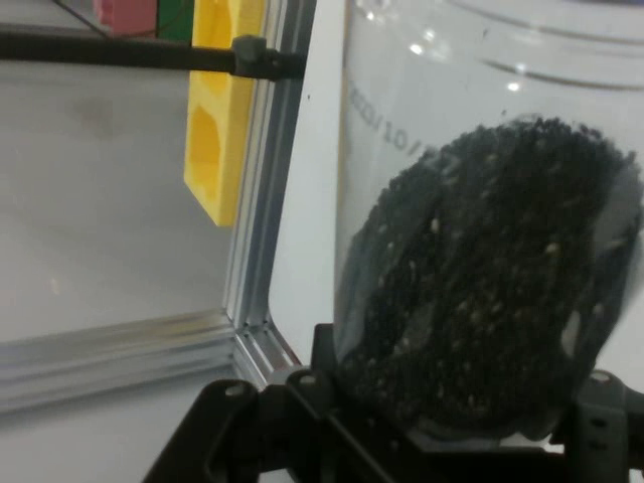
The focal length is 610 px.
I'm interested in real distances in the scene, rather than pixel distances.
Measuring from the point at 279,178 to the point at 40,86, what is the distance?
73.0 cm

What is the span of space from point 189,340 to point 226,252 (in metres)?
0.22

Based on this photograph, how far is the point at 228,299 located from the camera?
698mm

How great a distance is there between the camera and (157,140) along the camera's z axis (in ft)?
3.53

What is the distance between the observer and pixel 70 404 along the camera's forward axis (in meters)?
0.61

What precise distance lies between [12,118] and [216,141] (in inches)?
20.00

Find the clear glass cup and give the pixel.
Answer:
(482, 120)

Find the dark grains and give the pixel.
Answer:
[482, 271]

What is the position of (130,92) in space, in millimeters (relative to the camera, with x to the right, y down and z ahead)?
(-376, -293, 1203)

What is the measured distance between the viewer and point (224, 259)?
852 millimetres

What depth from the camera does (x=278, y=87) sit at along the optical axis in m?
0.58

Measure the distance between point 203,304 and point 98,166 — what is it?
34.6 cm

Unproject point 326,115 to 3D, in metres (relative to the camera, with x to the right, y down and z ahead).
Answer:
(0.003, -0.095, 0.456)

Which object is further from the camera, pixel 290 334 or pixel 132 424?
pixel 132 424

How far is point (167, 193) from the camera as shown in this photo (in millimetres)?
951

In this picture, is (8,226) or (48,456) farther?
(8,226)

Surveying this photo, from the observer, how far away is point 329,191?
1.528 feet

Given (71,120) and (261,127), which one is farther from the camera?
(71,120)

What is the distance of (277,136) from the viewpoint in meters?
0.61
